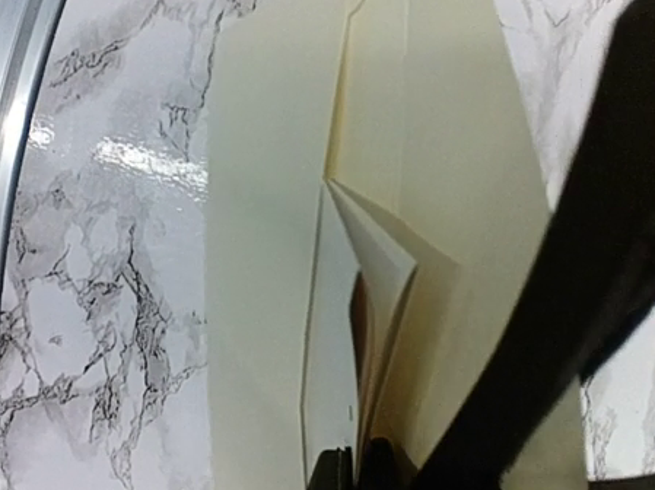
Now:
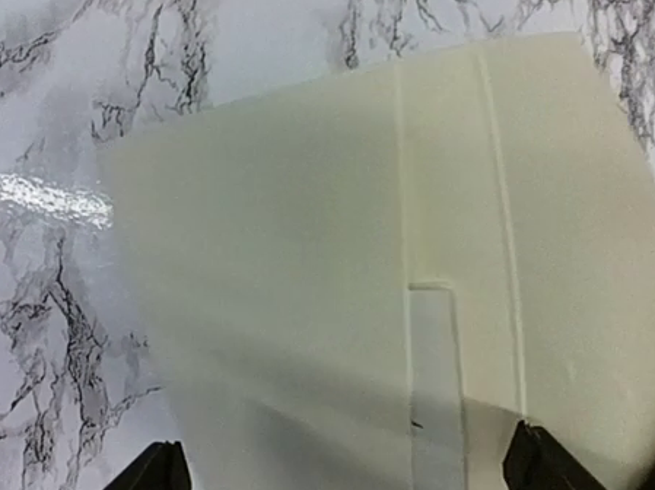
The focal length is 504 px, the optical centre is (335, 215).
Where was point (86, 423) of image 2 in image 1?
[150, 388]
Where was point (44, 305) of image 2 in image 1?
[116, 283]
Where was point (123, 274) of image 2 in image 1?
[187, 259]
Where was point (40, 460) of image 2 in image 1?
[107, 417]
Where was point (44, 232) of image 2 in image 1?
[117, 220]
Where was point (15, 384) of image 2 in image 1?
[88, 350]
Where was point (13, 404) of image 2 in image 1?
[86, 368]
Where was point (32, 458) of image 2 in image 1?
[100, 416]
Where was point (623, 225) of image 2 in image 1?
moved
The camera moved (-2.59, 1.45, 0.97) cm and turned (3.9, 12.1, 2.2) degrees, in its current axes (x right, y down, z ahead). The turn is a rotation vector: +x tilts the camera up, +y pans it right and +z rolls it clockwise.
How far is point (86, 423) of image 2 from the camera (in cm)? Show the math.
In image 1: (150, 388)
Lens distortion: too large to triangulate
Depth ≈ 19.9 cm
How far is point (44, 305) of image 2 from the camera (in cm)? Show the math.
In image 1: (116, 283)
Lens distortion: too large to triangulate
Depth ≈ 19.2 cm
